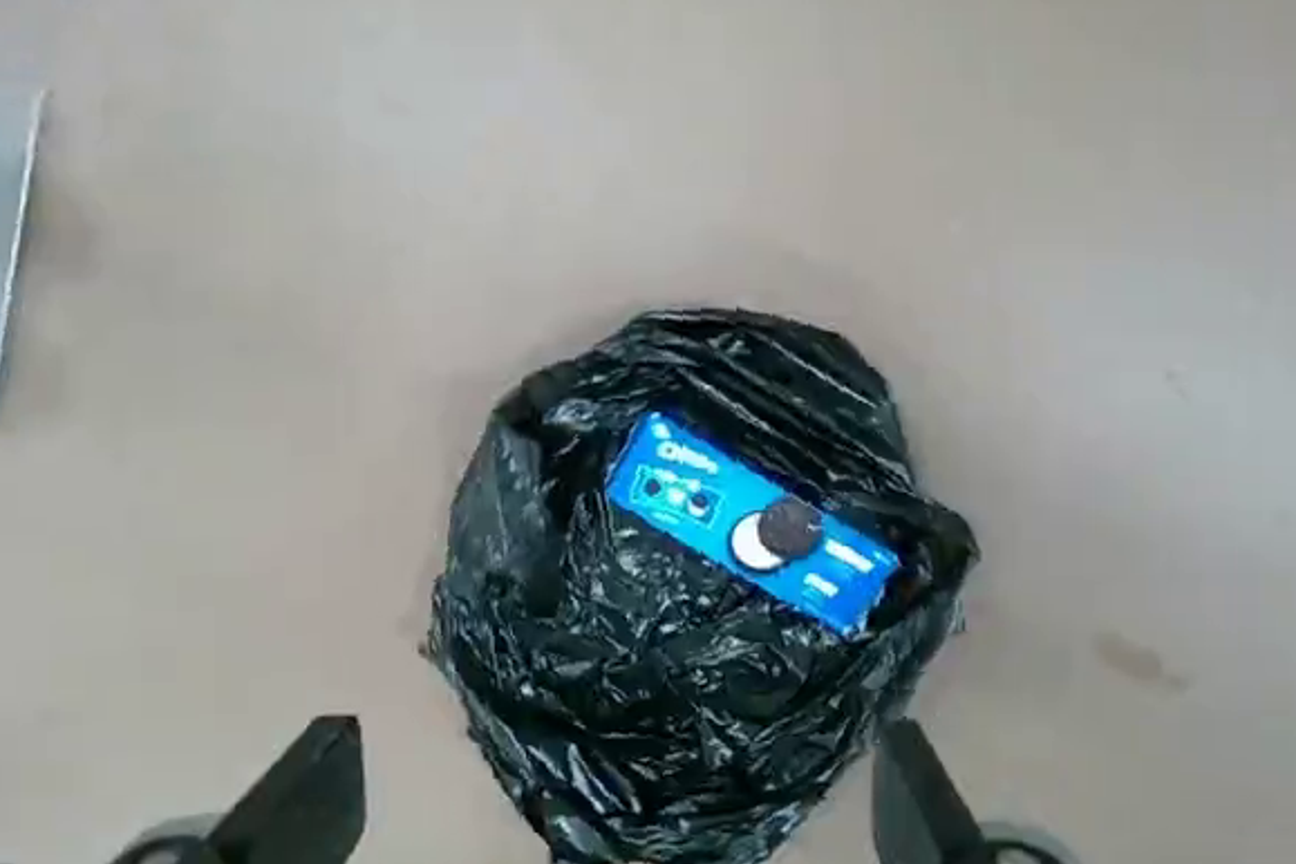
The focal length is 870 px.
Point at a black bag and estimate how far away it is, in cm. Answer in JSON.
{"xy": [661, 712], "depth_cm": 61.1}
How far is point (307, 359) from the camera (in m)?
0.59
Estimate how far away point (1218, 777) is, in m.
0.60
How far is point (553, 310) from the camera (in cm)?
56.8
